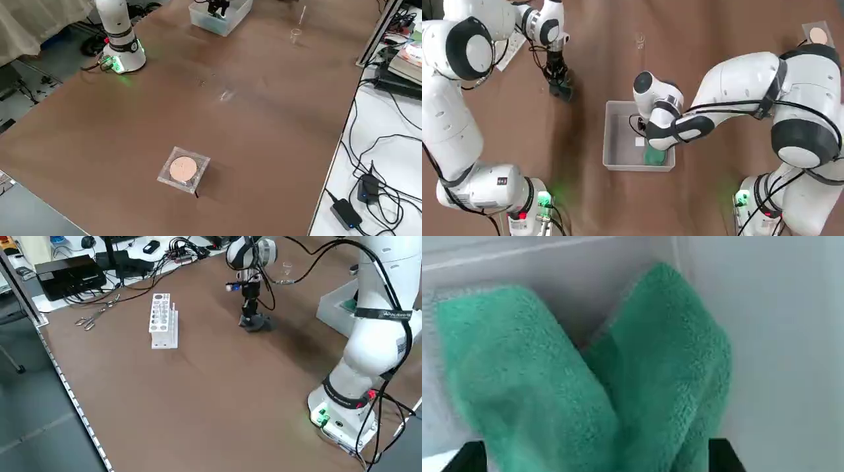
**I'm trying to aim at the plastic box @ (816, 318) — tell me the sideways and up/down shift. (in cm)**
Right 12.0 cm; up 4.2 cm.

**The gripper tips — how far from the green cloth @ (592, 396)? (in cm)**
~2.2 cm.

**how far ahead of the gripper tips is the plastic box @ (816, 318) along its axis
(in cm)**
~6.7 cm.

